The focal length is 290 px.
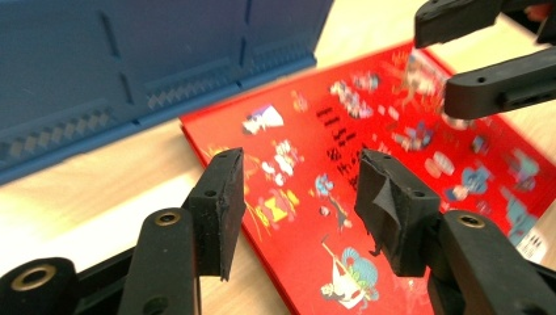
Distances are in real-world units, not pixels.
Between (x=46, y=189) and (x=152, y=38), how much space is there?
0.341 feet

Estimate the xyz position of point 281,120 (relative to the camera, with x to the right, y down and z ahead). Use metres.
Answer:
(0.003, -0.024, 0.187)

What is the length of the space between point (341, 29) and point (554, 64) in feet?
0.756

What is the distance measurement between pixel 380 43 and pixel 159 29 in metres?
0.245

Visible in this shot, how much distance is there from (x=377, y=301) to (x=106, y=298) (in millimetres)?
126

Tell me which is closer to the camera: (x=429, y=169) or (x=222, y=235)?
(x=222, y=235)

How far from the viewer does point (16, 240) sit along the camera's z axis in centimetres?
14.4

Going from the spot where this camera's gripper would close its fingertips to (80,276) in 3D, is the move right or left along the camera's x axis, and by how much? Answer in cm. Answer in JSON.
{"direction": "left", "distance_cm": 5.3}

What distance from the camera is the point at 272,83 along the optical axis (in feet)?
0.793

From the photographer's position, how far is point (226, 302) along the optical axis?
148 mm

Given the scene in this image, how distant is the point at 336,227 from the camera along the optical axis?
158 mm

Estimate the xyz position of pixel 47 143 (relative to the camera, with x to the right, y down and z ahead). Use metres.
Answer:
(-0.130, -0.008, 0.160)

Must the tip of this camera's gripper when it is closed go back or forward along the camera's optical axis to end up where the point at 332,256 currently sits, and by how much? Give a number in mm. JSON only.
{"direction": "forward", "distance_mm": 35}

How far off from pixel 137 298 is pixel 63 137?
15.5 centimetres

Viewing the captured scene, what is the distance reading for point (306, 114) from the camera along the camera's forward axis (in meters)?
0.194

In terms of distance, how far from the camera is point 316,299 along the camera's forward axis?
0.446 ft

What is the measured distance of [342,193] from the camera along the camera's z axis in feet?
0.556

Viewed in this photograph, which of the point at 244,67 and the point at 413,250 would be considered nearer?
the point at 413,250

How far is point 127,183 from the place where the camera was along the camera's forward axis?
0.562ft

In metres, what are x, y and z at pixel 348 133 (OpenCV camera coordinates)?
(0.048, -0.017, 0.195)

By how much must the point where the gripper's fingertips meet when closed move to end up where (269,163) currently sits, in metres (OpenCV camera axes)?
(-0.014, -0.004, 0.055)

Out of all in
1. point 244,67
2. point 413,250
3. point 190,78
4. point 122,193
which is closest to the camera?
point 413,250

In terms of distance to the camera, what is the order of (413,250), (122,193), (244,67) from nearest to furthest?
(413,250) → (122,193) → (244,67)

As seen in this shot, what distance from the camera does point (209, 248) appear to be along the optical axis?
7.9 cm

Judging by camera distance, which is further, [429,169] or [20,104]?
[429,169]

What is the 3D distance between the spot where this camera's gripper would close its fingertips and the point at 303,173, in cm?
5.7

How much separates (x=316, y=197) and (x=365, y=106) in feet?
0.287
